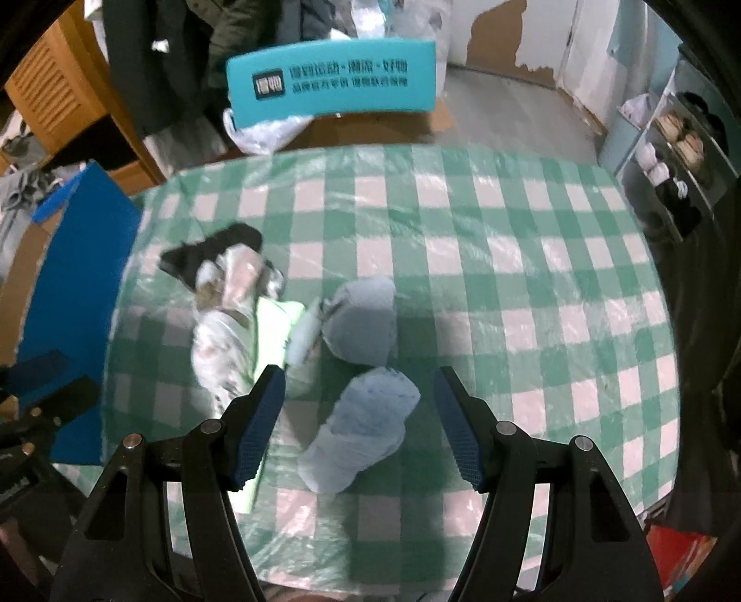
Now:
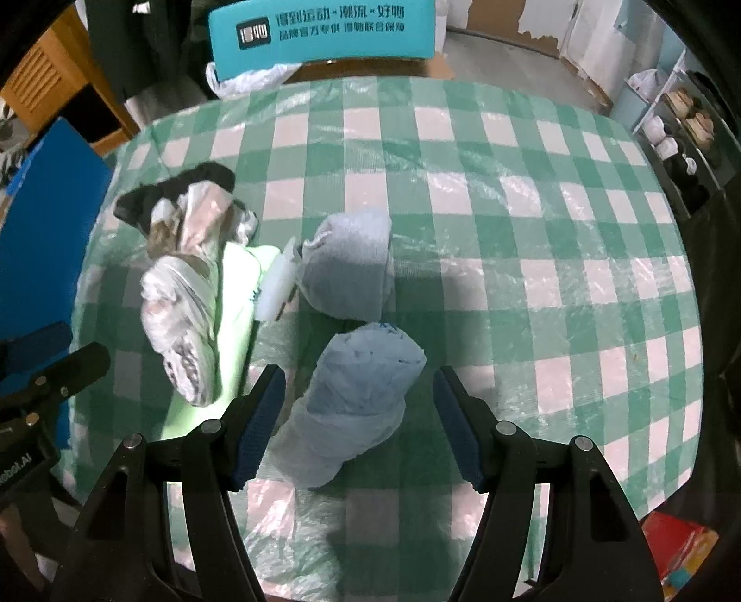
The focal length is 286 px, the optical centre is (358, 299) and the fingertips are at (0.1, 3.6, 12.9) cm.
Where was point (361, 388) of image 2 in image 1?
[372, 415]
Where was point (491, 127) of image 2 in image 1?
[481, 191]
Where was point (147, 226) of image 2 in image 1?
[192, 282]
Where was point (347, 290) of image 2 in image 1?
[361, 341]
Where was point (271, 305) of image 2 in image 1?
[299, 352]
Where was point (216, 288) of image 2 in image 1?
[253, 336]
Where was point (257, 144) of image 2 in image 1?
[280, 207]
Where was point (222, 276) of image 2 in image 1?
[257, 326]
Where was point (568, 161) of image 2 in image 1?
[550, 216]
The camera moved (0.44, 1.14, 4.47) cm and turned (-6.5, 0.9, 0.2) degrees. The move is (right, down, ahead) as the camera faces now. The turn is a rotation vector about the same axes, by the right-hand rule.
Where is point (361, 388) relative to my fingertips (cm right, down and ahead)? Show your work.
Same point in image 1: (372, 415)
Lens distortion: small
Without the rotation = (372, 415) rotated by (6.5, -0.9, -0.2) degrees = (367, 379)
Shift in y = 379 − 388 = -9 px, too small to triangulate
Estimated depth ≈ 10.4 cm
Right of the camera = (x − centre x) × depth ÷ focal length = (361 − 358) × 10.4 ÷ 286 = 0.1 cm
Down from the camera = (y − centre y) × depth ÷ focal length = (388 − 299) × 10.4 ÷ 286 = 3.2 cm
From the fingertips = (right, down, depth) − fingertips = (0.1, 3.2, 10.4) − (0.1, 3.6, 12.9) = (0.0, -0.4, -2.5) cm
Would closing now pinch that exact spot? yes
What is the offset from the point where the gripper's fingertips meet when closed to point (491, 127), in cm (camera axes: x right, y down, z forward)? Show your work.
Same point in image 1: (481, 191)
Lens distortion: too large to triangulate
Estimated depth ≈ 19.1 cm
Right of the camera ≈ 11.2 cm
Down from the camera ≈ -14.6 cm
From the fingertips = (right, down, depth) − fingertips = (11.2, -14.6, 19.1) − (0.1, 3.6, 12.9) = (11.1, -18.2, 6.2) cm
Would closing now pinch that exact spot? no
